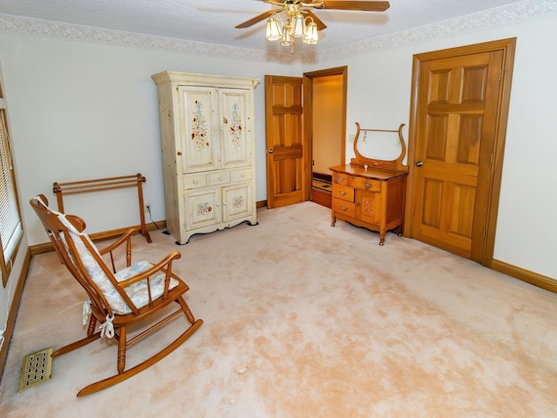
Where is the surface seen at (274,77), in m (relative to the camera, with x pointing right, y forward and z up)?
(-0.05, 5.28, 1.95)

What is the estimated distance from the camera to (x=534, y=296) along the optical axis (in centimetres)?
289

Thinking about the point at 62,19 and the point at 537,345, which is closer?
the point at 537,345

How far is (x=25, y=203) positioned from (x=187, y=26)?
99.8 inches

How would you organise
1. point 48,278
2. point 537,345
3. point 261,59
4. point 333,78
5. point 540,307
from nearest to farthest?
point 537,345 → point 540,307 → point 48,278 → point 261,59 → point 333,78

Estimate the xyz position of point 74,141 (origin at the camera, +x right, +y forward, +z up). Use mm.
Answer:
(-2252, 4011, 750)

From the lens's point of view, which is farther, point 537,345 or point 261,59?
point 261,59

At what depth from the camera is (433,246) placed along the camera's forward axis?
4.01 meters

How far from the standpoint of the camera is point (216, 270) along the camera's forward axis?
3518mm

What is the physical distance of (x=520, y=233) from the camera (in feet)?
10.4

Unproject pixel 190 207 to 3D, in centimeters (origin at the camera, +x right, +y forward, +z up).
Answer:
(-104, 426, 2)

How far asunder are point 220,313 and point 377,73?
3.40m

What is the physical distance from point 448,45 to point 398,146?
1.18 metres

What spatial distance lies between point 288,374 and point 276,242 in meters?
2.21

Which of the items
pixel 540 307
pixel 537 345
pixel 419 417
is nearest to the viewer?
pixel 419 417

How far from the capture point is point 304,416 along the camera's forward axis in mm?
1790

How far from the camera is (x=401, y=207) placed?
4313 millimetres

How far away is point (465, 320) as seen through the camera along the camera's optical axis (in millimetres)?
2570

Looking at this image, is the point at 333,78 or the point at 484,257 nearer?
the point at 484,257

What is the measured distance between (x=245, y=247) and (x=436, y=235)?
218 cm

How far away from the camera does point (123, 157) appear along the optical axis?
434cm

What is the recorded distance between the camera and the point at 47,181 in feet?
12.9

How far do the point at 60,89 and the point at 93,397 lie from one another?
3.23 metres
